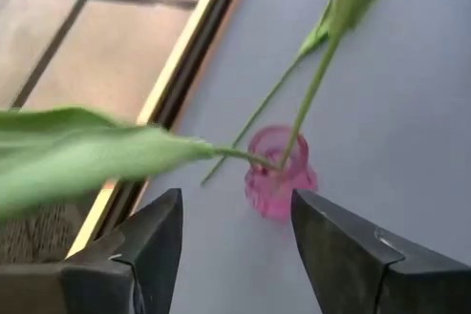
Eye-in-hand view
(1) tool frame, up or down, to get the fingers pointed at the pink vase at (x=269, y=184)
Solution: down
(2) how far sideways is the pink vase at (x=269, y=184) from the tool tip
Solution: right by 1.4in
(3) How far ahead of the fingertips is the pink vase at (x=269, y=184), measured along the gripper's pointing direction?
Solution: 4.5in
